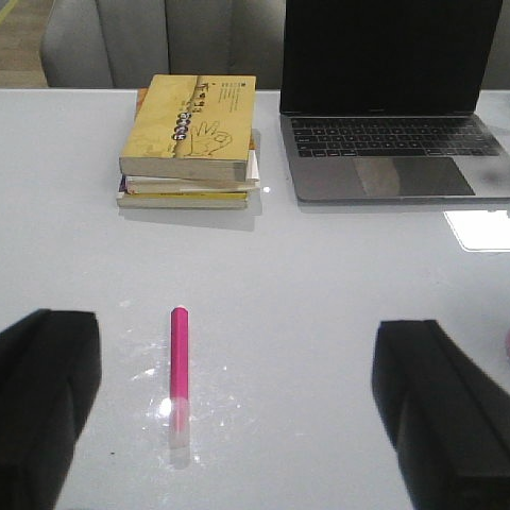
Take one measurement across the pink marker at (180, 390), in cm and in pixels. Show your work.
Physical size ≈ 12.4 cm
Edge pixels: (180, 307), (180, 447)
Apparent size = 447 - 307 = 140 px
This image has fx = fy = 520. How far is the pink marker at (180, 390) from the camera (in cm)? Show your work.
Depth = focal length × physical size / apparent size = 520 × 12.4 / 140 = 46.1 cm
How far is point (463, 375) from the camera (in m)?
0.09
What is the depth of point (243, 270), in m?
0.55
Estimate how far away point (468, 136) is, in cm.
75.0
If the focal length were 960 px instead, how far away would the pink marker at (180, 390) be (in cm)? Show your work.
Depth = focal length × physical size / apparent size = 960 × 12.4 / 140 = 85.0 cm
